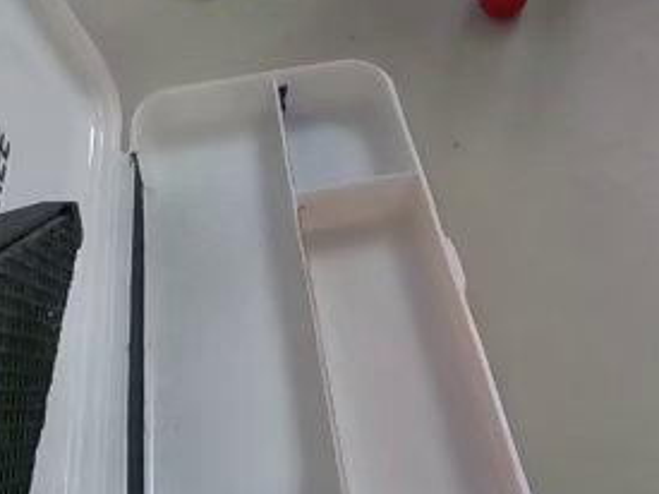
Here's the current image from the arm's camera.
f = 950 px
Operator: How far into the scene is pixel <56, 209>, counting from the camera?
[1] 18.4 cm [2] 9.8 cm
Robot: 2
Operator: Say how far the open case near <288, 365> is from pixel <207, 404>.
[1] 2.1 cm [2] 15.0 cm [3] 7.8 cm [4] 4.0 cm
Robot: 1
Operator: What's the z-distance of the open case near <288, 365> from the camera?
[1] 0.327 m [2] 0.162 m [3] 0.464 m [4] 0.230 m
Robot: 4
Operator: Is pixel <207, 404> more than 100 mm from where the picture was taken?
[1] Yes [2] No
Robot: 1
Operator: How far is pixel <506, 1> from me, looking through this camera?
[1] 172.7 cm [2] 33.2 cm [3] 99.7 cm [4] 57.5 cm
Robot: 2
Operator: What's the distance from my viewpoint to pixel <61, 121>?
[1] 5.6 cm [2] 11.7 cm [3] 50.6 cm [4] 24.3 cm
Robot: 4
